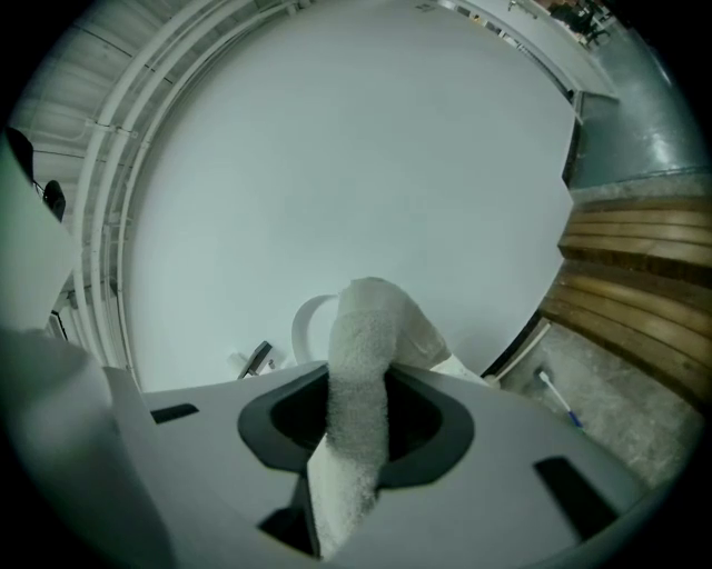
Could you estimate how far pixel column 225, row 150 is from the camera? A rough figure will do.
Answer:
56 cm
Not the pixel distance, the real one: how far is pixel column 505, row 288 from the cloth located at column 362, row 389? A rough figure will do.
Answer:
87 cm
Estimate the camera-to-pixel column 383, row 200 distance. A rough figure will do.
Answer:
58 cm
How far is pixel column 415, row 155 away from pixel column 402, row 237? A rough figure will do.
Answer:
34 cm
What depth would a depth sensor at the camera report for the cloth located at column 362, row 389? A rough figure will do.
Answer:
7 cm
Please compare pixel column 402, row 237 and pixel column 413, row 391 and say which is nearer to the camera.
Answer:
pixel column 413, row 391
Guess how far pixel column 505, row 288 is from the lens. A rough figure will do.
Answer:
61 cm
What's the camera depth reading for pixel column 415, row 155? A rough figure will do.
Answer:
54 cm
